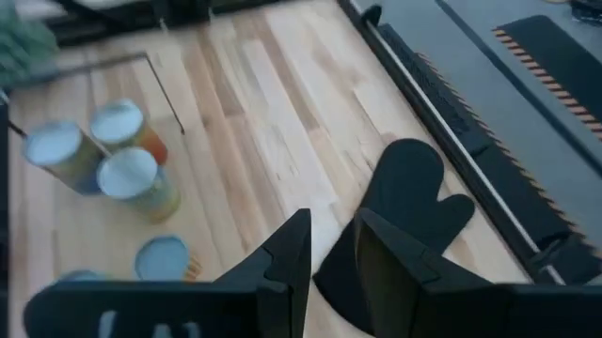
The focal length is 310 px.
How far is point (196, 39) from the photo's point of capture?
0.679 metres

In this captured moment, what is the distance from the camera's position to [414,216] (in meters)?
0.502

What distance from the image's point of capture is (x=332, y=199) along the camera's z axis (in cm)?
52.5

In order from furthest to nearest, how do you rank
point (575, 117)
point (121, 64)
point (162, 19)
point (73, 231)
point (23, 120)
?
point (575, 117) > point (162, 19) > point (121, 64) > point (23, 120) > point (73, 231)

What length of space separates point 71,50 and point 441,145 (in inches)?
30.93

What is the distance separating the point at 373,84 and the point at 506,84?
1.779 metres

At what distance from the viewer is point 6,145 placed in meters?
0.527

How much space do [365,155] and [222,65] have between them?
1.178 ft

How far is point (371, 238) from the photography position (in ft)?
0.279

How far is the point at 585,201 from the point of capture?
5.202ft

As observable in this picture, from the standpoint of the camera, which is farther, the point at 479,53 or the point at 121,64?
the point at 479,53

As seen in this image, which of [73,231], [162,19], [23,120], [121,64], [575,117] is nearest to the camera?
[73,231]

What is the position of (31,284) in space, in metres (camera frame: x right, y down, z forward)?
(-0.389, 0.160, 0.431)

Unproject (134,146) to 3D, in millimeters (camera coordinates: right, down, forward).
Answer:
(-226, -33, 402)

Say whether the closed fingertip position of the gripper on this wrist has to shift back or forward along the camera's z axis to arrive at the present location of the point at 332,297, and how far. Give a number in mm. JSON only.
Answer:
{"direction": "forward", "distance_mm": 322}

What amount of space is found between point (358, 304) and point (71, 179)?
17.01 inches

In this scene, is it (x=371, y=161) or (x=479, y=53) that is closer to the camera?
(x=371, y=161)

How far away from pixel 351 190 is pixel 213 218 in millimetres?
236

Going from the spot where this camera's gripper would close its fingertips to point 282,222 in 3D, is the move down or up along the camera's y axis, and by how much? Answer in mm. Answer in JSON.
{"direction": "down", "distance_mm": 64}

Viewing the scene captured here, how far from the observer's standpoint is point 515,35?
2187 mm

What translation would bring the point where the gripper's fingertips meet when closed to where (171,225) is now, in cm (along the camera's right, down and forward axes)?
(-20.5, 6.1, 33.4)

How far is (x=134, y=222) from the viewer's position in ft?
1.502

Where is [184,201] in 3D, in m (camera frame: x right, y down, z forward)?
(-0.185, 0.046, 0.468)

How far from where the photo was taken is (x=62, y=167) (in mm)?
382

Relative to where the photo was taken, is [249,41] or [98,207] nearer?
[98,207]

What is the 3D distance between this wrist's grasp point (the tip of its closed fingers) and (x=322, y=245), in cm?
39.0

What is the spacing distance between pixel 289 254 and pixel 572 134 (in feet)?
7.707
